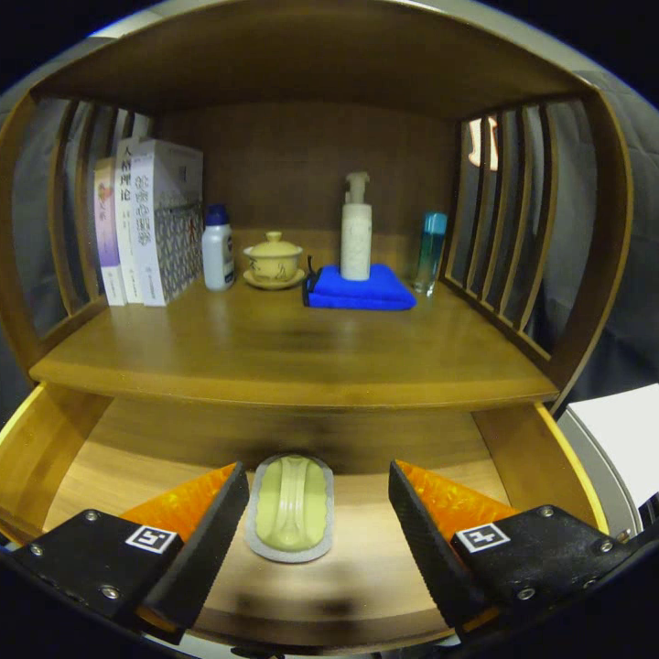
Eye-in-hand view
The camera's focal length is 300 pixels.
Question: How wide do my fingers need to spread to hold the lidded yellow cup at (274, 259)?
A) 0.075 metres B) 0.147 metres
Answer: A

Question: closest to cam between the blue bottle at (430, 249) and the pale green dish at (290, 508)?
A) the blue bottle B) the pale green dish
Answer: B

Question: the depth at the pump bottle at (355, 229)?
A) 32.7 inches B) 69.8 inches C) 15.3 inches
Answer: C

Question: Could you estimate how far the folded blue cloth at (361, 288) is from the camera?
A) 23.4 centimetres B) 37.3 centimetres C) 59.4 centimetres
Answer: B

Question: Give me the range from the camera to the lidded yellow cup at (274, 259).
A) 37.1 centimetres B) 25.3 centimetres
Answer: A

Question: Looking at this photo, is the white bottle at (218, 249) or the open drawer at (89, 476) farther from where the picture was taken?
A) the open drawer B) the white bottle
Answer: B

